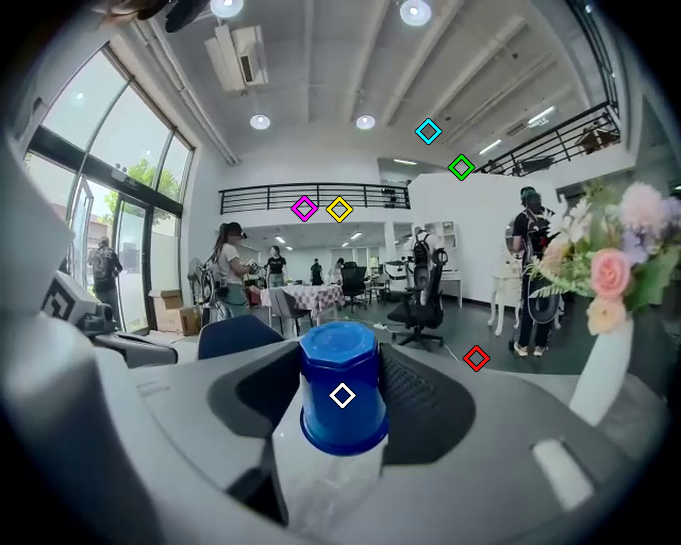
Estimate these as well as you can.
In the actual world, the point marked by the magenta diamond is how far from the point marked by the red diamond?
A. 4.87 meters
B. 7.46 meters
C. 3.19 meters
A
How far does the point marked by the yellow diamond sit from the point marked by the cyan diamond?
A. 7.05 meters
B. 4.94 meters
B
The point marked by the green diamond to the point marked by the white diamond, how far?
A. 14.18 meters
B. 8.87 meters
B
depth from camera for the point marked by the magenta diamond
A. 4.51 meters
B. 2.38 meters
A
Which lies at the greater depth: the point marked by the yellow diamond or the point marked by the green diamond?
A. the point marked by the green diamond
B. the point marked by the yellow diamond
A
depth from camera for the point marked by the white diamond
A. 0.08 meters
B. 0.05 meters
A
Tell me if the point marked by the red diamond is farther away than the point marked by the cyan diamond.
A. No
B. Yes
A
